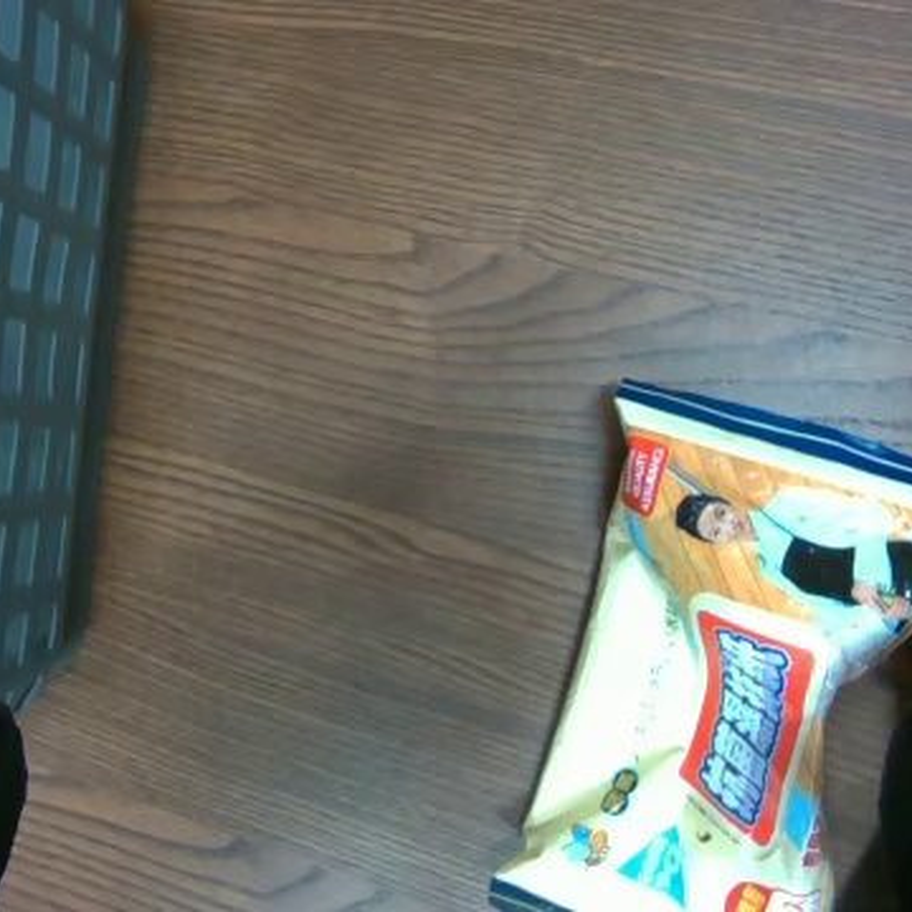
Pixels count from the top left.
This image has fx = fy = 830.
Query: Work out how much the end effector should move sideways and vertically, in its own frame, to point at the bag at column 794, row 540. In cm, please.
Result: right by 12.5 centimeters, then down by 8.0 centimeters
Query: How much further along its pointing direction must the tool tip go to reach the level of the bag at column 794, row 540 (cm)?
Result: 17.4 centimeters
